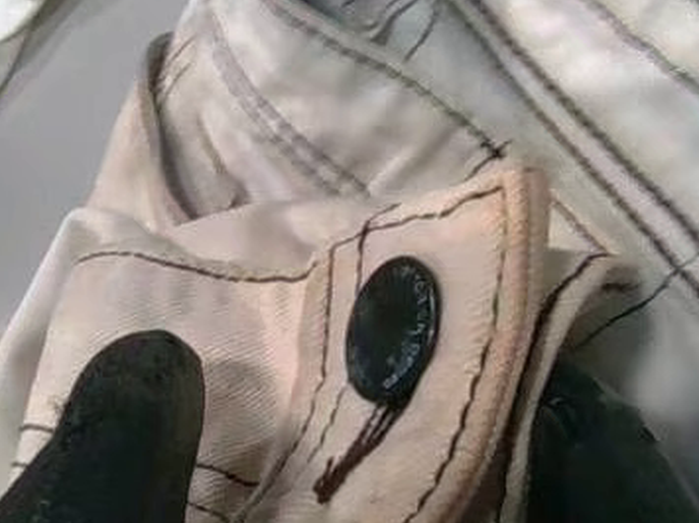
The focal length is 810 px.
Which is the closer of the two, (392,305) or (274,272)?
(392,305)

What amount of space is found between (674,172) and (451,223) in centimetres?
4.4

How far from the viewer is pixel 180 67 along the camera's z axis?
0.201 m

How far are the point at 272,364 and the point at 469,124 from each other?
53 millimetres

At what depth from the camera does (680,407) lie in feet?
0.363

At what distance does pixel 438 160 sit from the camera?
0.137 meters

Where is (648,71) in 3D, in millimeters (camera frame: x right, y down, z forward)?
(41, -26, 116)

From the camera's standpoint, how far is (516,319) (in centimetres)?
7.3

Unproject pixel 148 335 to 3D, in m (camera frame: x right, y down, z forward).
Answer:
(-0.023, 0.008, 0.088)

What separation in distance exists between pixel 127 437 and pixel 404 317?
0.029 m

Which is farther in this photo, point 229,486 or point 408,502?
point 229,486

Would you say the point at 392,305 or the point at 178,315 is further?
the point at 178,315

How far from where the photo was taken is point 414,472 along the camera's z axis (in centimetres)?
6.9

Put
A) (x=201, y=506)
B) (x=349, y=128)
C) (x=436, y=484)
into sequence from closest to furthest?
(x=436, y=484)
(x=201, y=506)
(x=349, y=128)

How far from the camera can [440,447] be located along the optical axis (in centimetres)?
6.9

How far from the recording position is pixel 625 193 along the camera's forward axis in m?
0.116

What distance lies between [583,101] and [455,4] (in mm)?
32

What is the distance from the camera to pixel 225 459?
107 mm

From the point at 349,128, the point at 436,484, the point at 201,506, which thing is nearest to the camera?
the point at 436,484

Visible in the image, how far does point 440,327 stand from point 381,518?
0.062 ft

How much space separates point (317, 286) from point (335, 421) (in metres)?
0.028

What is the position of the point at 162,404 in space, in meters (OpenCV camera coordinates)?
(-0.018, 0.014, 0.075)

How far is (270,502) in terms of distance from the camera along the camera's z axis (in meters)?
0.083
